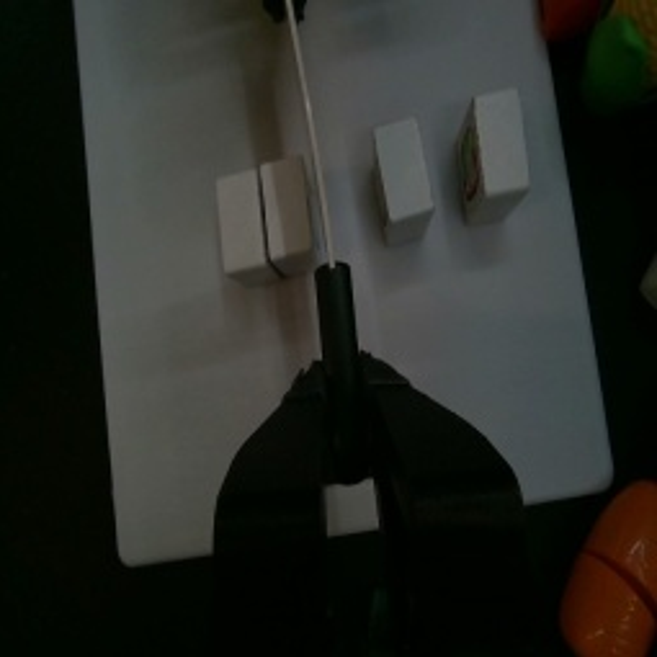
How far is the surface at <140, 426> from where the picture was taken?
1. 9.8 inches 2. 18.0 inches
1.
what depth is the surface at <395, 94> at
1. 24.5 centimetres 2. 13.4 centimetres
1.
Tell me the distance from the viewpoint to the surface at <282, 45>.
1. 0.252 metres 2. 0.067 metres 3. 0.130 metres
1.
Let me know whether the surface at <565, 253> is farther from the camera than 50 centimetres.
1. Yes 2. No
2.
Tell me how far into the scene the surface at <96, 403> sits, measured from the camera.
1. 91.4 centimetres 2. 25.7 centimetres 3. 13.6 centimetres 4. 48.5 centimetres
2.
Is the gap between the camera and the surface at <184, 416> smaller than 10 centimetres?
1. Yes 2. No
2.
